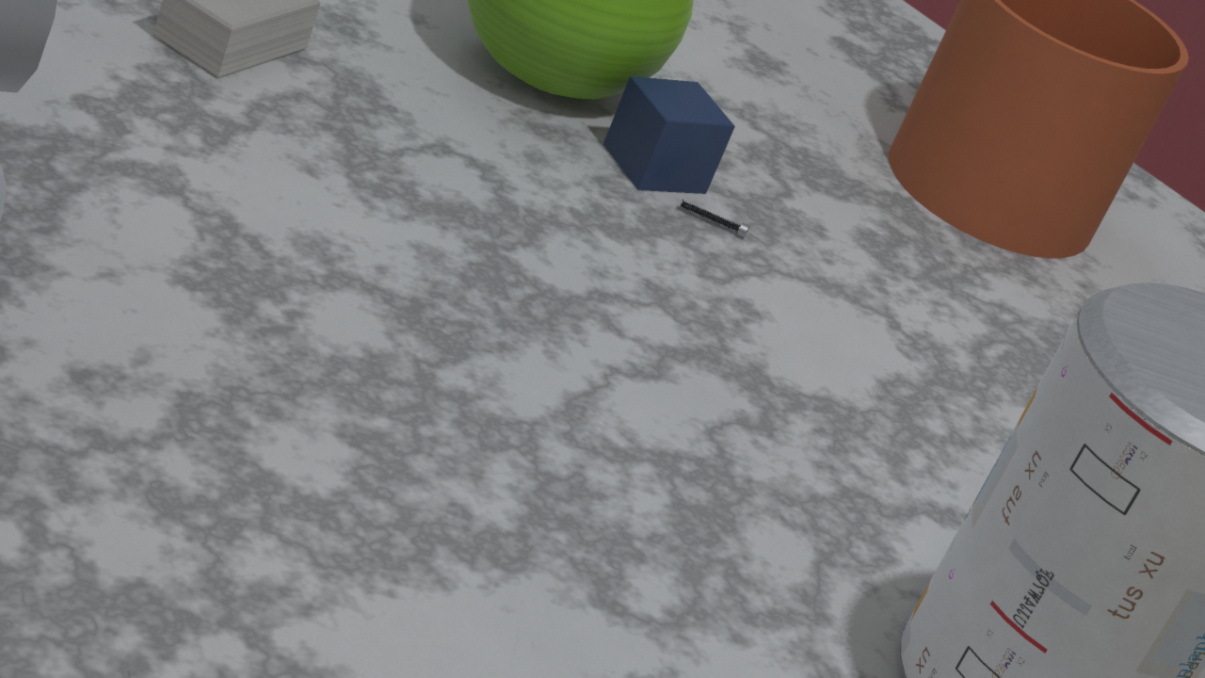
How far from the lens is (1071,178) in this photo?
76.8cm

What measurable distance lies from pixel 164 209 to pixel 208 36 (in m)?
0.09

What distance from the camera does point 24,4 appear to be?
0.49 metres

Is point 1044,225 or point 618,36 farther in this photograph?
point 1044,225

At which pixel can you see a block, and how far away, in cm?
(668,135), 71.4 cm

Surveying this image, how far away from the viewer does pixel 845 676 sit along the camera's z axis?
0.55 m

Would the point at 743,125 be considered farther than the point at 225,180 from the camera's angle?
Yes

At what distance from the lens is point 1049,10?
816 mm

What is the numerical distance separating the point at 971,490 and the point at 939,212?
0.546 feet

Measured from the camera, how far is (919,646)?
1.797 feet

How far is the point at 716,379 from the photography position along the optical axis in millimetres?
645

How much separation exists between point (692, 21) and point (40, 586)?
438 mm

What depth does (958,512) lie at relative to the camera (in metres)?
0.63

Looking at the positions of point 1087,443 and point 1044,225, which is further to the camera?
point 1044,225

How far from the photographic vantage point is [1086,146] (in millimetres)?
761

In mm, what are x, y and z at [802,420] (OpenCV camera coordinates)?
(57, 23, 643)

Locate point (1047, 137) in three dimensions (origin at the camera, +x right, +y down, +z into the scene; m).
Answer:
(0.151, -0.068, 0.758)

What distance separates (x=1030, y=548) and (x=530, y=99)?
0.30m
